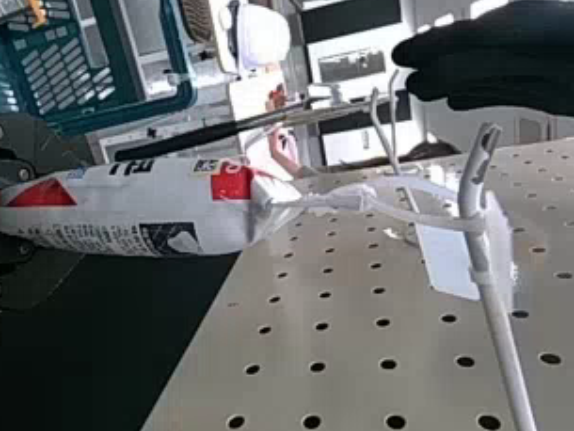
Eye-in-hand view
In camera coordinates, point (98, 405) has a depth of 17.6 centimetres.
Measured from the camera, point (488, 175) sits behind point (392, 386) by 20.6 centimetres.
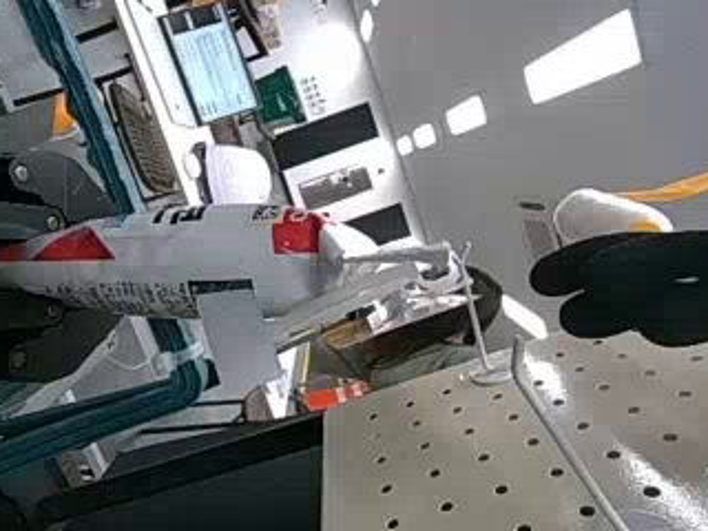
In camera coordinates, point (118, 290) has a depth of 10.4 centimetres.
Measured from the camera, point (616, 430) sits behind point (116, 304) by 15.7 centimetres.
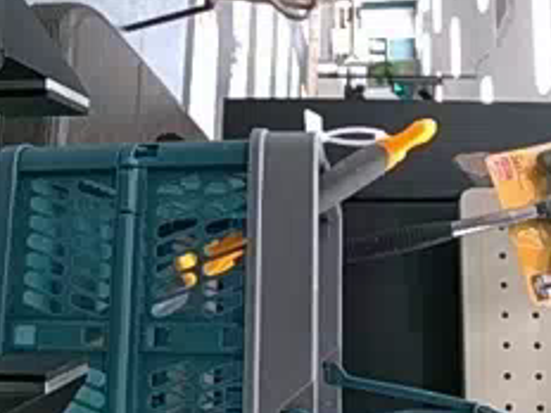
In camera coordinates, point (267, 221) has a depth of 24.4 centimetres.
Measured from the camera, point (131, 245) sits behind point (274, 283) by 3.6 centimetres.
